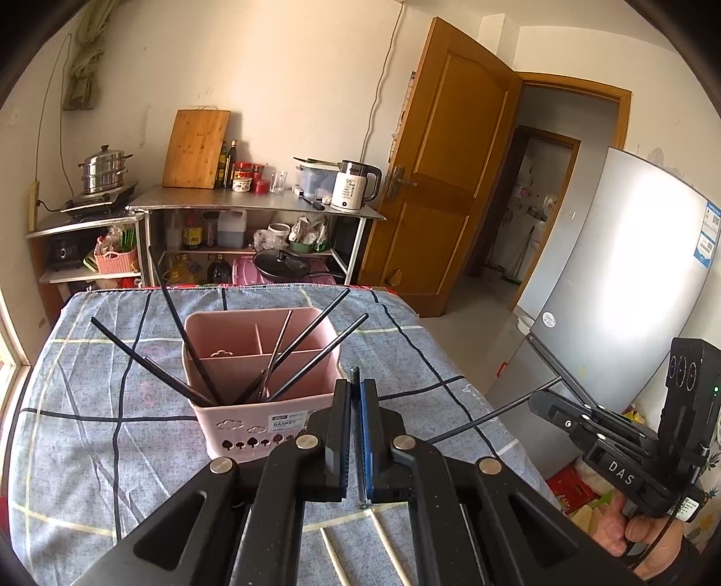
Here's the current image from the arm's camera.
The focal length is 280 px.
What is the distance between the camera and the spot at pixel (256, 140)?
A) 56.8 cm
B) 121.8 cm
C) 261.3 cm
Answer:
B) 121.8 cm
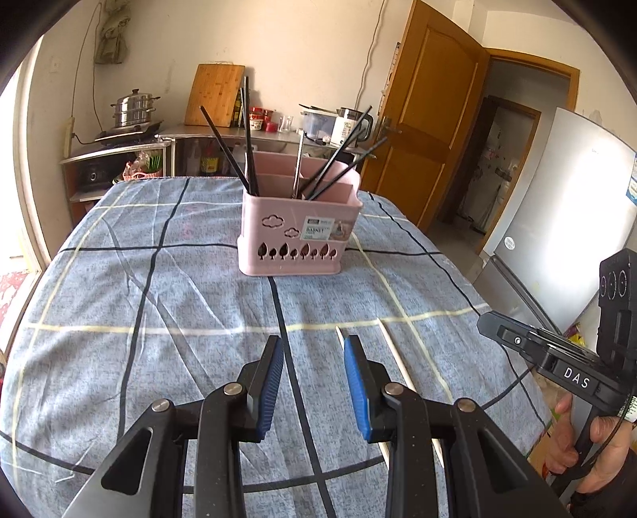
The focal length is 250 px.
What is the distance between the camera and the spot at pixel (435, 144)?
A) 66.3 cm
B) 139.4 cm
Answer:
B) 139.4 cm
